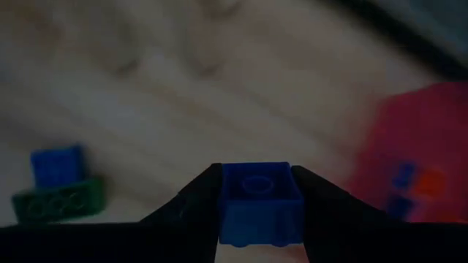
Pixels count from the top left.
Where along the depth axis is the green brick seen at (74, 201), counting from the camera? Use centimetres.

20.8 cm.

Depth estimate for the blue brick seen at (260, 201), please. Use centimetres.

8.3 cm.

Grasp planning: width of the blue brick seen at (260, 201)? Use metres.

0.029 m.

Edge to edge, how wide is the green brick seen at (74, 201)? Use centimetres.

2.8 cm.

